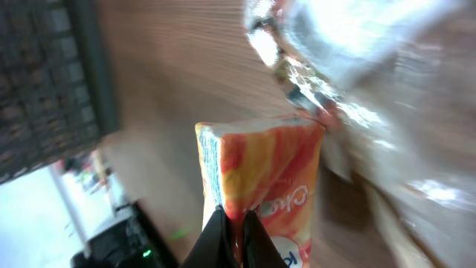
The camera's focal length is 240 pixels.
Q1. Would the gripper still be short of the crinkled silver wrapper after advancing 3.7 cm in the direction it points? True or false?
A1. false

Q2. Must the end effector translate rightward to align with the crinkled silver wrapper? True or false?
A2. true

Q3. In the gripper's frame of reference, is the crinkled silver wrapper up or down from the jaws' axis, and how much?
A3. 5.9 cm up

